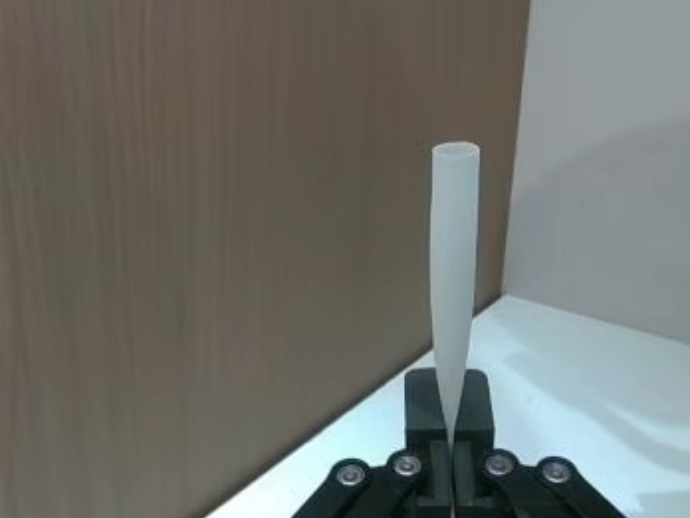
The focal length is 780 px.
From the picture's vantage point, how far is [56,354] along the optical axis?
0.382 metres

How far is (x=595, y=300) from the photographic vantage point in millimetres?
792

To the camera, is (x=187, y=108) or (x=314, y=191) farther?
(x=314, y=191)

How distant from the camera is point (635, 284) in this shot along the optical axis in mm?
763

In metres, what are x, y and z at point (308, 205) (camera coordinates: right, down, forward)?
(-0.023, -0.036, 0.517)

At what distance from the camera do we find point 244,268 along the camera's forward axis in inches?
18.90

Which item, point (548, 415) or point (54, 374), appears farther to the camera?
point (548, 415)

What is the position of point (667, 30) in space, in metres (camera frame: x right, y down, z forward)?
(0.291, -0.206, 0.673)

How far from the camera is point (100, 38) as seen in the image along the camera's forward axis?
355 millimetres

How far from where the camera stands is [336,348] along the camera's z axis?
1.939 ft

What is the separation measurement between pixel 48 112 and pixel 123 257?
8.5cm

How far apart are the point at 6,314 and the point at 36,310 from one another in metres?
0.014

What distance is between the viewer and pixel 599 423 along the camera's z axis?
0.615 meters

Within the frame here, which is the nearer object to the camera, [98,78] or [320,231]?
[98,78]

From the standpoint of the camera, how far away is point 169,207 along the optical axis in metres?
0.417

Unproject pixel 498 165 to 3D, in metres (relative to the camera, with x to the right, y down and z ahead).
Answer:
(0.152, -0.092, 0.756)

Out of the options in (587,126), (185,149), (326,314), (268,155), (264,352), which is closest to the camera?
(185,149)

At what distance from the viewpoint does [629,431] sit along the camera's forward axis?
0.608 metres

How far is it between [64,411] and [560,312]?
21.86 inches

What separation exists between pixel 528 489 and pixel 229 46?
0.328 meters

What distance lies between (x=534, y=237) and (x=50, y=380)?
1.801 ft

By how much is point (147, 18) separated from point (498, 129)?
1.429 ft

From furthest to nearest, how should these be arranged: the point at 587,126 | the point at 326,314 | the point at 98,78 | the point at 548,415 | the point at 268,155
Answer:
1. the point at 587,126
2. the point at 548,415
3. the point at 326,314
4. the point at 268,155
5. the point at 98,78
